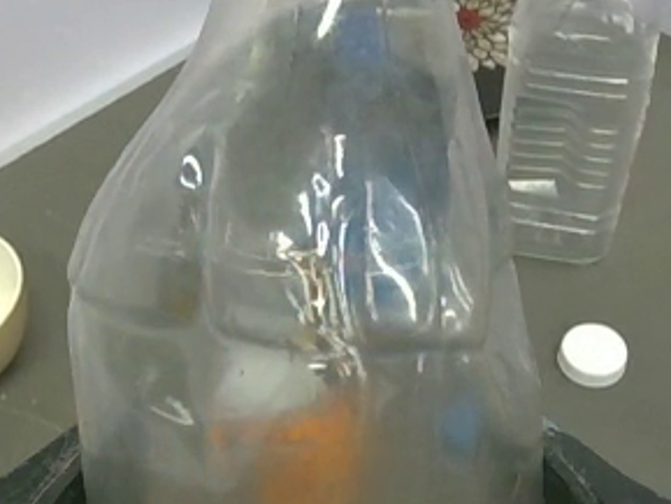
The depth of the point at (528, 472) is 4in.
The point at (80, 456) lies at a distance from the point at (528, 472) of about 2in.
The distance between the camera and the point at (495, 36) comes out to 31in.
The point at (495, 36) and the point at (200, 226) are 29in apart.
